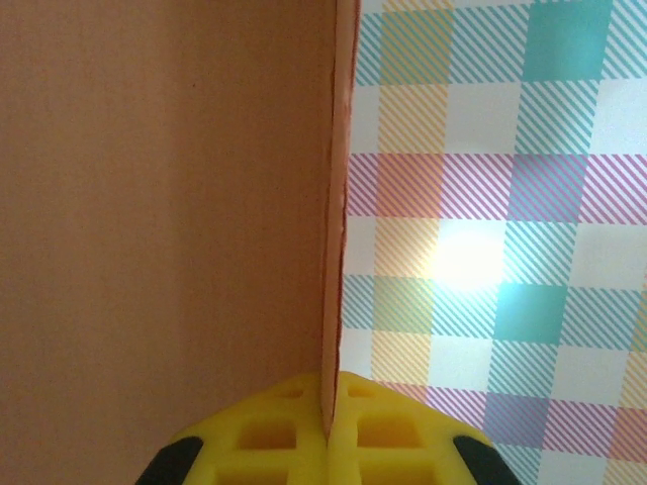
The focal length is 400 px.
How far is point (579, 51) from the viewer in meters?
0.474

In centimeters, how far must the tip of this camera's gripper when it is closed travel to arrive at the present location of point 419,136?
48.9

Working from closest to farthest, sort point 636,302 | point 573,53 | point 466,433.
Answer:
point 466,433 < point 573,53 < point 636,302

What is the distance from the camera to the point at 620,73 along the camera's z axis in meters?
0.472

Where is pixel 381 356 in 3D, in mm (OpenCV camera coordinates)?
(97, 174, 613)

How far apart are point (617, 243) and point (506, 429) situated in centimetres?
31.7

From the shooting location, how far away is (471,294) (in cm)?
56.6

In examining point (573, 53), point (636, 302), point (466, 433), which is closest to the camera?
point (466, 433)

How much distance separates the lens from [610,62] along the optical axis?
1.546 feet

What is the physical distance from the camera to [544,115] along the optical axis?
1.629 ft

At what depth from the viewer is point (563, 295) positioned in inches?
21.36

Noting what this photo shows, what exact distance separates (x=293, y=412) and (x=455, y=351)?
0.573m

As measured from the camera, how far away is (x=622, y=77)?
18.60 inches

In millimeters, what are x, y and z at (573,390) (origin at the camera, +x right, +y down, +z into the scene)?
(370, 213, 570)

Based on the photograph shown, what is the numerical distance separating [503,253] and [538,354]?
0.161 metres

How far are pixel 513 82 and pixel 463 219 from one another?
0.183m

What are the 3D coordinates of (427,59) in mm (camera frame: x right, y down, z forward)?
(139, -236, 505)

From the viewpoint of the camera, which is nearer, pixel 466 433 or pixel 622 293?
pixel 466 433

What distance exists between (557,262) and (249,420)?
572 millimetres

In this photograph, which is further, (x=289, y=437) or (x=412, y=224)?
(x=412, y=224)

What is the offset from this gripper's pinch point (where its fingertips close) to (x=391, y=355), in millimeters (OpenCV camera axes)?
(111, 136, 517)

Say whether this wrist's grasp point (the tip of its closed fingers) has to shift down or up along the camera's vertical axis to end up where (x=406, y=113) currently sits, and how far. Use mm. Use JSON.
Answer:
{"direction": "up", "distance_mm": 208}

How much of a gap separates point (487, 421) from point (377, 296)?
26.2 centimetres

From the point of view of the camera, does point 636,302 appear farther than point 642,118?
Yes

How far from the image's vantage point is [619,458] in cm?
58.1

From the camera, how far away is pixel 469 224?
0.544 metres

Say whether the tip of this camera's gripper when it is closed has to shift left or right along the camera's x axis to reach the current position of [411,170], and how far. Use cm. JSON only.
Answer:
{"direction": "right", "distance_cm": 12.5}
